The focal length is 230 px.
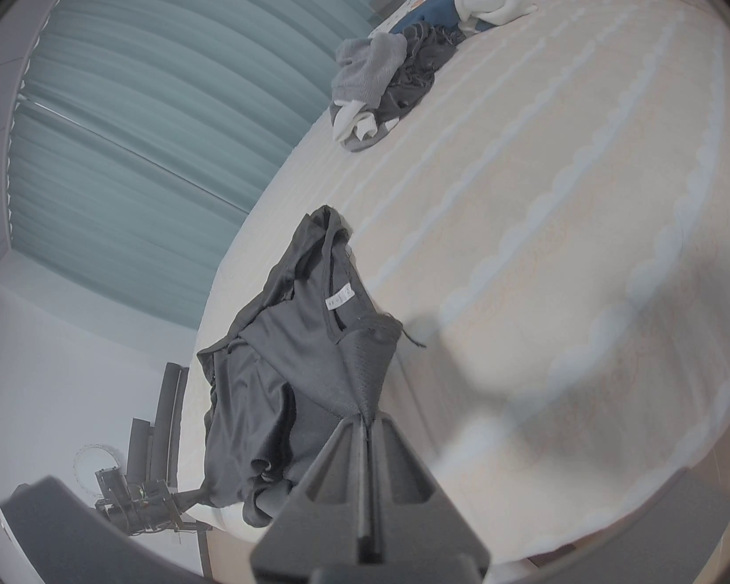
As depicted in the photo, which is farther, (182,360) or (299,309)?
(182,360)

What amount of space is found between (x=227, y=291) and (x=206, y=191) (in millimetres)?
1121

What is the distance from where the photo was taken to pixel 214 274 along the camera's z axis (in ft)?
6.118

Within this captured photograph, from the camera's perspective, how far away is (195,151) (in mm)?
1146

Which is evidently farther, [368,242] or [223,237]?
[223,237]

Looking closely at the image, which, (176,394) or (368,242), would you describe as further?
(176,394)

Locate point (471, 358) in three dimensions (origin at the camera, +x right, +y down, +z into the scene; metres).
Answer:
(0.063, 0.039, 0.125)

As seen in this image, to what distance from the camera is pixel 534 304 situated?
110 millimetres

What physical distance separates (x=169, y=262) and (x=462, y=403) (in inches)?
93.09

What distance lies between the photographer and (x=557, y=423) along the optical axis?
80mm

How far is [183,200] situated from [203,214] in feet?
0.620

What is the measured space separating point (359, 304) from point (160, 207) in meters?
1.989

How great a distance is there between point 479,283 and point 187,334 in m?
2.972

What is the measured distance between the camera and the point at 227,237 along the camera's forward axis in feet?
5.447

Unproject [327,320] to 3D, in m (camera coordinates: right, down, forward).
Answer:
(-0.037, 0.029, 0.228)

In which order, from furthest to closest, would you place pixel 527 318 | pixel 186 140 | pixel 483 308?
pixel 186 140
pixel 483 308
pixel 527 318

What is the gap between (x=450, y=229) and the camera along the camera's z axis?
0.172 metres

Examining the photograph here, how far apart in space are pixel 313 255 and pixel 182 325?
2807 millimetres

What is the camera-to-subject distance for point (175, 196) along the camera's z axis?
4.246 feet

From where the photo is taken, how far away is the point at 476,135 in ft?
0.605

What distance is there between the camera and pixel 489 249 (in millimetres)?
142

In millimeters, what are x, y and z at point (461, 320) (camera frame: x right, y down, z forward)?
(62, 18, 139)

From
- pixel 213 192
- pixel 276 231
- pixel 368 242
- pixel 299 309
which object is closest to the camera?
pixel 368 242
